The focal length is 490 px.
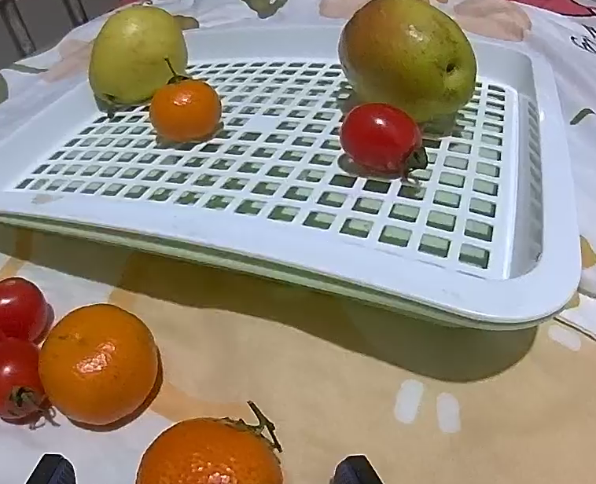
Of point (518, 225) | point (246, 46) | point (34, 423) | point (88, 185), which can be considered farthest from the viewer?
point (246, 46)

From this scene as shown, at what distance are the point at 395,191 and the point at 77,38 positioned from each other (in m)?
0.493

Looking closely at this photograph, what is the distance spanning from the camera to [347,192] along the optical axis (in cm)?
20.7

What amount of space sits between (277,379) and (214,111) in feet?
0.509

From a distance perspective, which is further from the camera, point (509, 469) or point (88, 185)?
point (88, 185)

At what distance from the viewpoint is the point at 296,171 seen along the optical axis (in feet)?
0.731

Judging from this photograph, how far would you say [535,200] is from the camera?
0.171 meters

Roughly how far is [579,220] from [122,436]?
21.1 cm

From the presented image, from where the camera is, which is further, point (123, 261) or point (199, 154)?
point (199, 154)

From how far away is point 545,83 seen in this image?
23.6 cm

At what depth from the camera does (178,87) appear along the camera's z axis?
24.8 centimetres

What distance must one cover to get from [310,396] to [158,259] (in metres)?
0.097

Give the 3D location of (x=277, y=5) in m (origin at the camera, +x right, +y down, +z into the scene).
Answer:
(-0.010, -0.276, 0.513)

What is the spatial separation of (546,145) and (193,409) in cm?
17.4

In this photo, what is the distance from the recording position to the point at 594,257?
0.586ft

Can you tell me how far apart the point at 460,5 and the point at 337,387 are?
17.31 inches

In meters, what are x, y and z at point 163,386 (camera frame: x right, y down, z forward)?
(-0.046, 0.049, 0.156)

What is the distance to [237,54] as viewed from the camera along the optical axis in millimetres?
363

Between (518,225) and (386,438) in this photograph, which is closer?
(386,438)

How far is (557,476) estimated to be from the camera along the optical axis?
0.393 feet

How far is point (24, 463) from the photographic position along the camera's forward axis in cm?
13.4

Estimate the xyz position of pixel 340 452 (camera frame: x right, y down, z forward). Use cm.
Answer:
(1.4, 6.1, 13.3)

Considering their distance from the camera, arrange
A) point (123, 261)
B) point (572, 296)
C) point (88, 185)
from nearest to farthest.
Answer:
1. point (572, 296)
2. point (123, 261)
3. point (88, 185)
